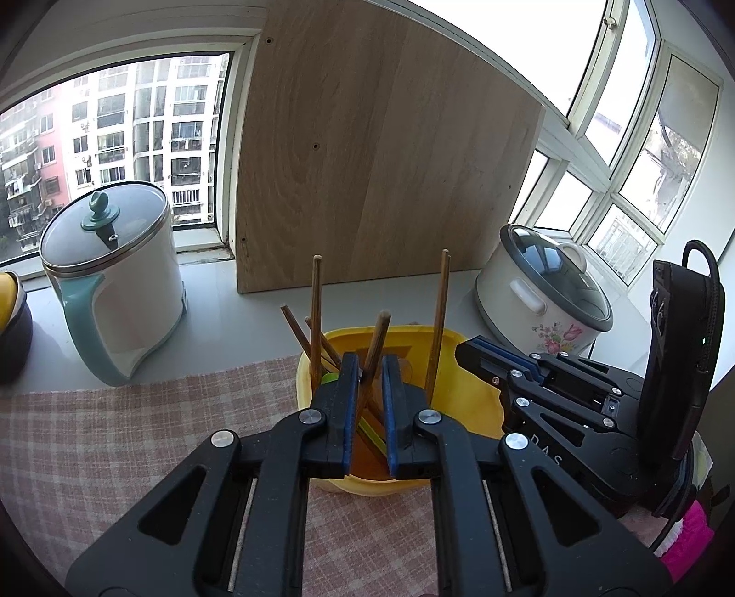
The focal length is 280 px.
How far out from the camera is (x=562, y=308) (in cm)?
33.2

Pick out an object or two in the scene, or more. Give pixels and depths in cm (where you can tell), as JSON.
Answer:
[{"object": "brown chopstick", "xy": [375, 349]}, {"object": "yellow holder", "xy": [464, 404], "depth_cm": 21.8}]

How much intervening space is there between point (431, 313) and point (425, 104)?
327 mm

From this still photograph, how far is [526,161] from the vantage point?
0.489 metres

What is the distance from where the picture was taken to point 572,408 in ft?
0.329

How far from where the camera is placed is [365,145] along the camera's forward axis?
33.0 centimetres

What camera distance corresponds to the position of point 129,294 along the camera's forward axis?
0.633ft

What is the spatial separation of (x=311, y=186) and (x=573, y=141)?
32.30 inches

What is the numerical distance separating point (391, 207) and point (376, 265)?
10.2 cm

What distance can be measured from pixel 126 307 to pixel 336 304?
0.936ft

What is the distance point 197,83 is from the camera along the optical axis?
0.833 ft

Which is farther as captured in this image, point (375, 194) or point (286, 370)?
point (375, 194)

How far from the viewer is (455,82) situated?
0.319 m

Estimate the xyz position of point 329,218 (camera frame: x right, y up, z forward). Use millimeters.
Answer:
(-53, 96, 372)

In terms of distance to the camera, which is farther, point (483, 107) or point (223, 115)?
point (483, 107)

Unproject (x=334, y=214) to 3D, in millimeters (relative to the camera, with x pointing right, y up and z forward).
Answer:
(-46, 101, 372)

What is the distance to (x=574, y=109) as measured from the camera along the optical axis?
1.897ft

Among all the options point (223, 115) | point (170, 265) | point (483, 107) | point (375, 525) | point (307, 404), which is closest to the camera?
point (307, 404)
